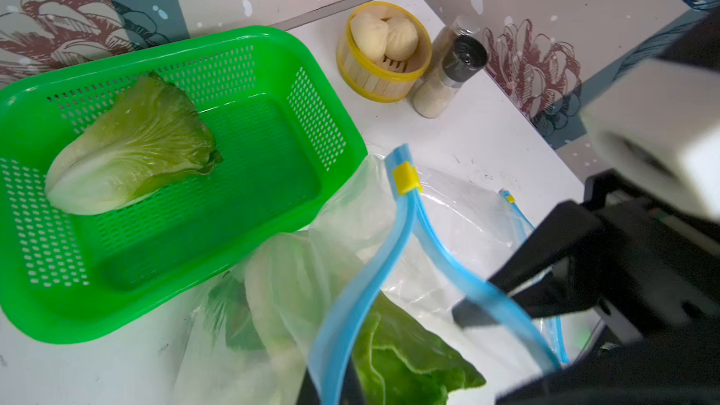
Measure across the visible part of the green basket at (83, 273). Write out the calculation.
Physical span ≈ 26.5 cm
Edge pixels: (93, 61), (211, 276)
Span in the image = sqrt((211 - 93)^2 + (276 - 61)^2) = 245 px
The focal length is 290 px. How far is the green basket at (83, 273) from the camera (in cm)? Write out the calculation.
Depth = focal length * physical span / span in the image = 290 * 26.5 / 245 = 31.4 cm
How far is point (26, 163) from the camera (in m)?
0.308
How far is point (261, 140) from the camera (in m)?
0.444
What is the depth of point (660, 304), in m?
0.124
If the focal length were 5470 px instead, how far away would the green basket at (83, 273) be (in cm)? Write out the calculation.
Depth = focal length * physical span / span in the image = 5470 * 26.5 / 245 = 591.7 cm
